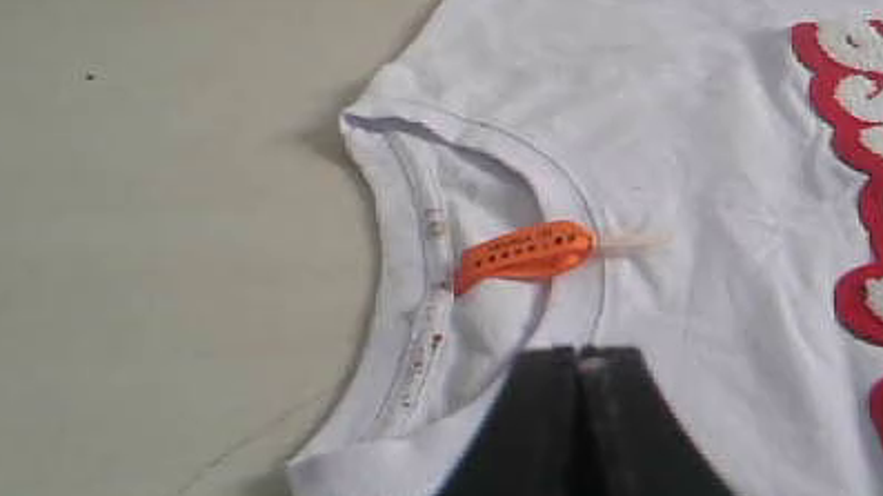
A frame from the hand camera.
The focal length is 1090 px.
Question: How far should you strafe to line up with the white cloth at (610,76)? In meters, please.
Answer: 0.018m to the right.

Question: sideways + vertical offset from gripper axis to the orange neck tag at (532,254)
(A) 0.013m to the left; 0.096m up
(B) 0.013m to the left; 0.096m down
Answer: B

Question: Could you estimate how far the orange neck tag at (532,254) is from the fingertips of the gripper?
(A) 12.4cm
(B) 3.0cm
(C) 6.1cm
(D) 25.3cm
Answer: D

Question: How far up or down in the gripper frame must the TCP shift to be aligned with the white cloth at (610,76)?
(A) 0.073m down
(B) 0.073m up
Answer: A

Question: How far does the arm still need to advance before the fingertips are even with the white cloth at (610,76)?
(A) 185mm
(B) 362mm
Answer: B

